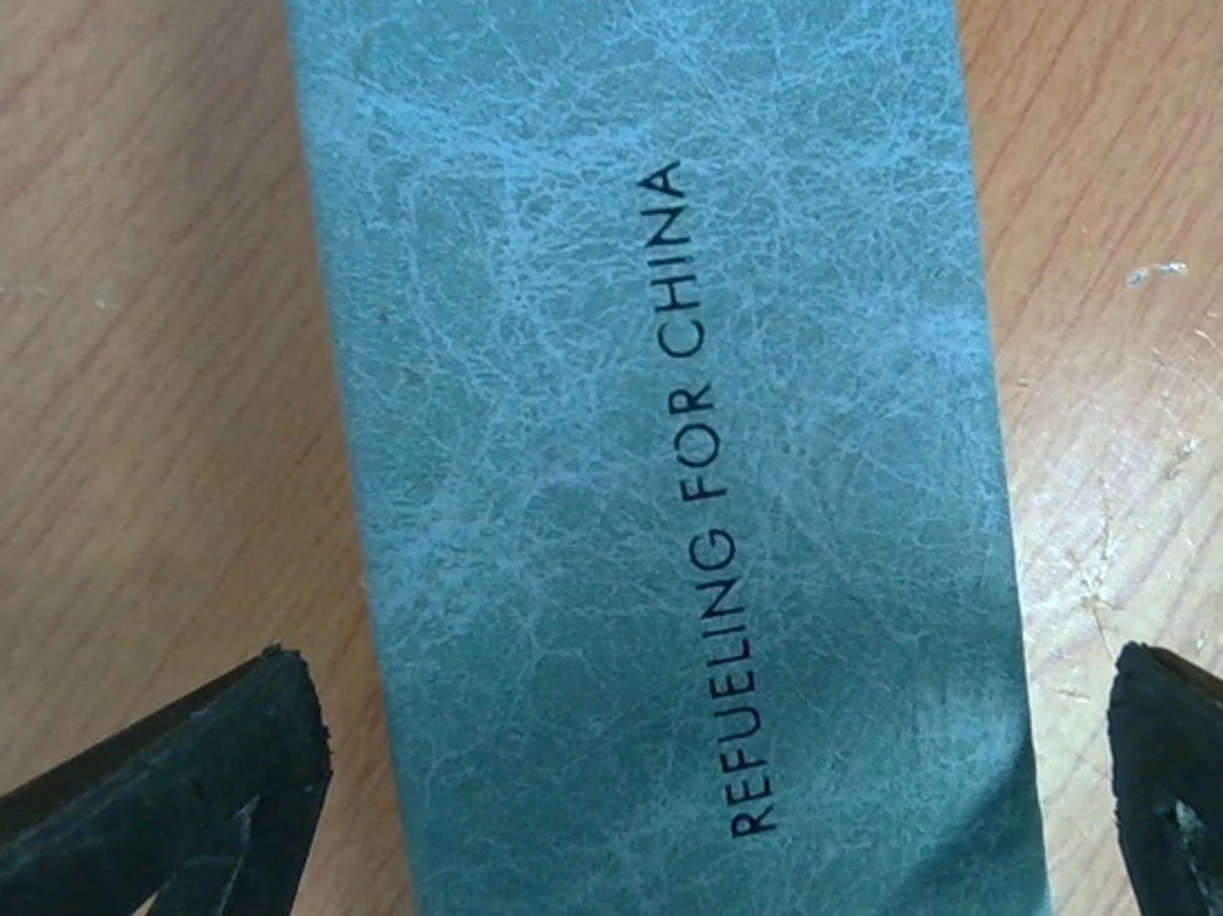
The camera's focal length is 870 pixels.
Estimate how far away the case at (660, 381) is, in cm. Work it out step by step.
Real size ≈ 6.3 cm
Endpoints: (345, 416), (989, 346)
Size in pixels = √((989 − 345)² + (416 − 346)²) = 648 px
Depth = focal length × real size / size in pixels = 870 × 6.3 / 648 = 8.5 cm
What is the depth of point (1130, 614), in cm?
13.3
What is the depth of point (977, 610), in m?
0.089
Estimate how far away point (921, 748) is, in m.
0.088
